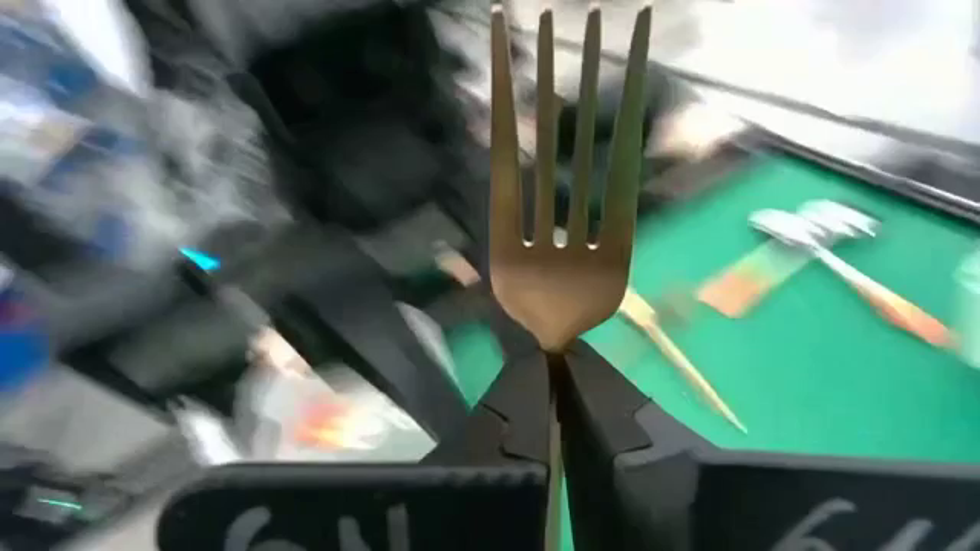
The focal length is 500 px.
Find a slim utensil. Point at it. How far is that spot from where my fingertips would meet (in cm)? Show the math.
Where the fingertips would meet: at (545, 362), depth ≈ 10.9 cm
Slim utensil: at (784, 224), depth ≈ 55.2 cm
Ahead = object depth - fingertip depth = 55.2 - 10.9 = 44.3 cm
Right of the fingertips ≈ 31.1 cm
Down from the fingertips ≈ -7.8 cm
Distance = sqrt(ahead^2 + right^2 + down^2) = sqrt(44.3^2 + 31.1^2 + (-7.8)^2) = 54.7 cm
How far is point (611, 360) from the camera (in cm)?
50.1
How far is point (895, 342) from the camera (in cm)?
41.6
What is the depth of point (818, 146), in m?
0.61
